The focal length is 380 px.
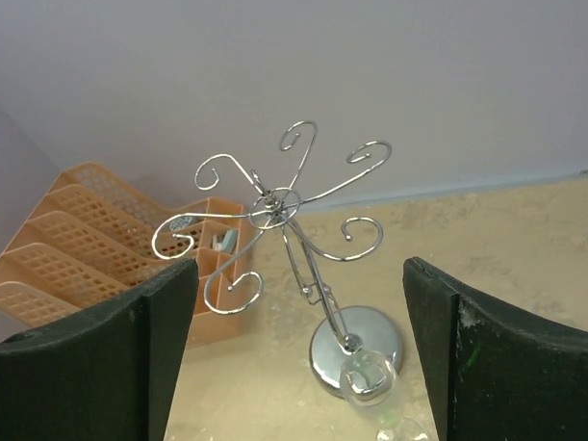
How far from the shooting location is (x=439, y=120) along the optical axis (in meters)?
0.668

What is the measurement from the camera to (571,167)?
26.52 inches

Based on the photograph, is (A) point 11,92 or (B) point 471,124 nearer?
(B) point 471,124

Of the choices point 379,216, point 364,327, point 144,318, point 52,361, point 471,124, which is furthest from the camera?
point 379,216

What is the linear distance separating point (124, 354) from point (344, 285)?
613 mm

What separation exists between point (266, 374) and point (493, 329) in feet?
1.940

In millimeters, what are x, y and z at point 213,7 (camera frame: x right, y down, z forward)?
(-129, -340, 605)

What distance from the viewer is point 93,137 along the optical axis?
860mm

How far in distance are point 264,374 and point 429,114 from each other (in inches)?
20.82

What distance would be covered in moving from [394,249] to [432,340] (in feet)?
1.962

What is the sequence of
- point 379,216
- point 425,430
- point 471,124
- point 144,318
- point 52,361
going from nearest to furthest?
point 52,361 < point 144,318 < point 425,430 < point 471,124 < point 379,216

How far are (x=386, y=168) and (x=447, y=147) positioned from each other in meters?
0.124

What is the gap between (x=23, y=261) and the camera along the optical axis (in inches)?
25.74

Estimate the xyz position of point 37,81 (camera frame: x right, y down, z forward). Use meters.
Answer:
(-0.526, -0.284, 0.780)

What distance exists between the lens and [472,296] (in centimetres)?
9.9

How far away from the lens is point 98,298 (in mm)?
733

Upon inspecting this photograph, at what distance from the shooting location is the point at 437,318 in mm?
112

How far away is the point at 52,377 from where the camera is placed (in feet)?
0.210

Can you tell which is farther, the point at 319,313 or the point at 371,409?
the point at 319,313

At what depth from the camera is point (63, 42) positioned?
2.307ft

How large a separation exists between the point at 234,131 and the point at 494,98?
480mm

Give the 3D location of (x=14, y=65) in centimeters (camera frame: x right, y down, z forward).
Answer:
(-55.7, -30.8, 76.2)

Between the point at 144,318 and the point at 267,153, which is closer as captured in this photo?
the point at 144,318
